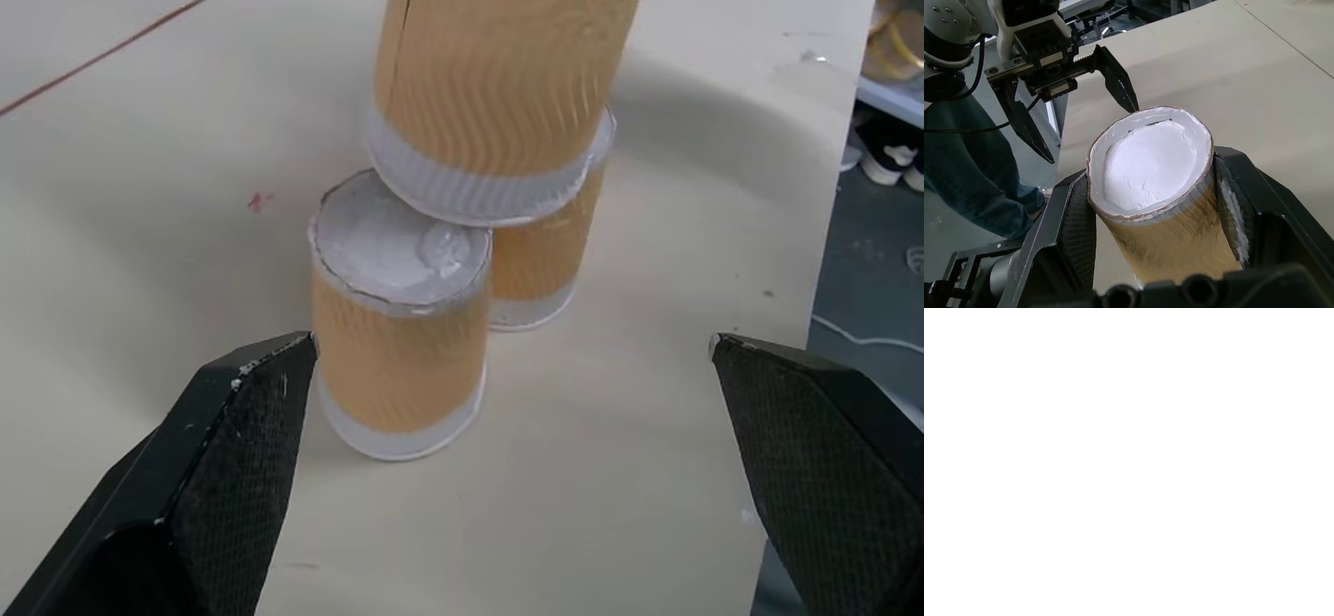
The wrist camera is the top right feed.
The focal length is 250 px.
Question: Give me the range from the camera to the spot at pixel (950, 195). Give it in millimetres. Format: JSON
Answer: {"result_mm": 802}

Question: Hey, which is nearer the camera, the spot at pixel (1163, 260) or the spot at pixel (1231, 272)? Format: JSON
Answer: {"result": "spot at pixel (1231, 272)"}

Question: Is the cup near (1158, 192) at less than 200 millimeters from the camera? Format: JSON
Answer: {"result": true}

